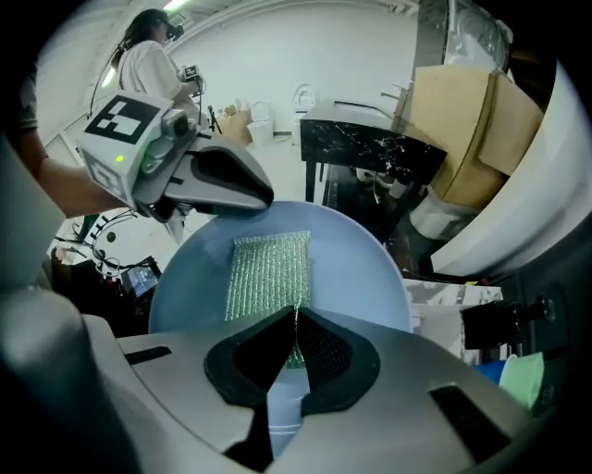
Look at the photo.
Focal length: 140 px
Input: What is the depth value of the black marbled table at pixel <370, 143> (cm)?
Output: 36.1 centimeters.
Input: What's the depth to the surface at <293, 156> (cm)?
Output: 188.8 centimeters.
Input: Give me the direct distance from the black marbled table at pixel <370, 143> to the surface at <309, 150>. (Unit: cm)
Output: 20.1 centimeters.
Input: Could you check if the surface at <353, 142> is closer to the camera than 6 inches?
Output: No.
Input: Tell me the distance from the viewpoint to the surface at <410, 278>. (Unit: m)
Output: 0.614 meters.
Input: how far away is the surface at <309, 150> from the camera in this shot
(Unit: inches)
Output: 16.9 inches.
